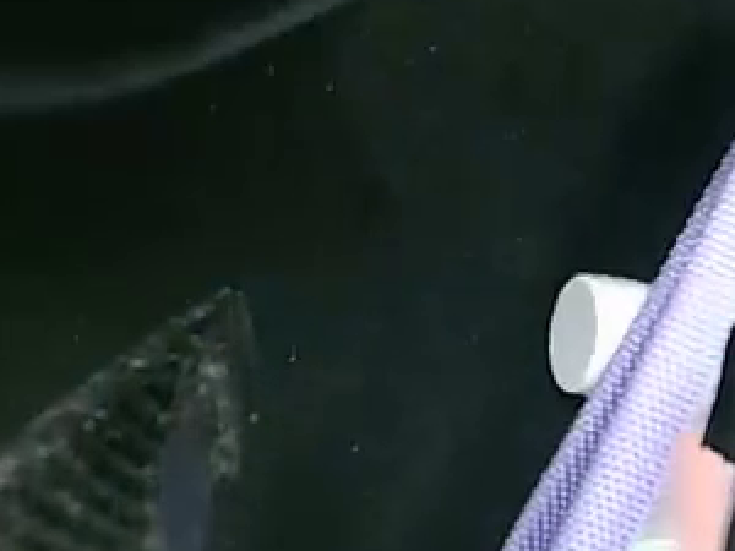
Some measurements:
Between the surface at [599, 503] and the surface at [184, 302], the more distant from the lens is the surface at [184, 302].
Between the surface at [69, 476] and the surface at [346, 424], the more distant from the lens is the surface at [346, 424].
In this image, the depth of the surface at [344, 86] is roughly 0.188 metres.
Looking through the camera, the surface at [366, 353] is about 0.194 metres away.
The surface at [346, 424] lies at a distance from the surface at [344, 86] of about 0.058 metres.
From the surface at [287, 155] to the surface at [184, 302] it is 0.030 metres.
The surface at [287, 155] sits 0.187 metres from the camera.
